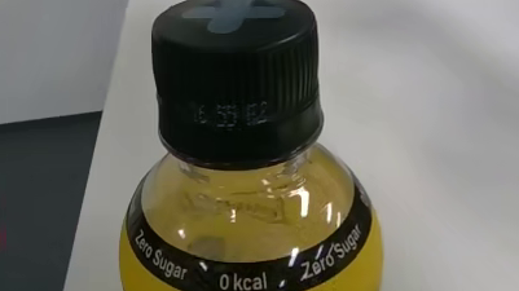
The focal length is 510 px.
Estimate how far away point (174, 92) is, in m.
0.087
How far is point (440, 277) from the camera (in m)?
0.296
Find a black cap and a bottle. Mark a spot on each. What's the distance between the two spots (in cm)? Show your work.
Black cap: pixel (224, 79), depth ≈ 8.2 cm
Bottle: pixel (250, 281), depth ≈ 9.4 cm
Gap in the image plane ≈ 3.5 cm
Depth gap = 9.4 - 8.2 = 1.2 cm
Total distance = √(gap in the image plane² + depth gap²) = √(3.5² + 1.2²) = 3.7 cm
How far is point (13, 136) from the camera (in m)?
1.799
